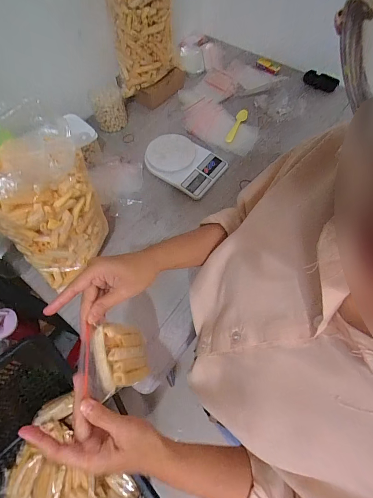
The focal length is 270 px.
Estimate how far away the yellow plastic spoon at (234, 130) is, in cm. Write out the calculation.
Opposite edges: (245, 109), (229, 143)
Real size across the line of sight ≈ 11.7 cm
Size in pixels = √((245 − 229)² + (143 − 109)²) = 38 px
Depth = focal length × real size ÷ size in pixels = 270 × 11.7 ÷ 38 = 83.1 cm
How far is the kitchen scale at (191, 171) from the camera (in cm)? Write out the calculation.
Opposite edges: (149, 143), (215, 182)
Real size across the line of sight ≈ 20.9 cm
Size in pixels = √((215 − 149)² + (182 − 143)²) = 77 px
Depth = focal length × real size ÷ size in pixels = 270 × 20.9 ÷ 77 = 73.3 cm
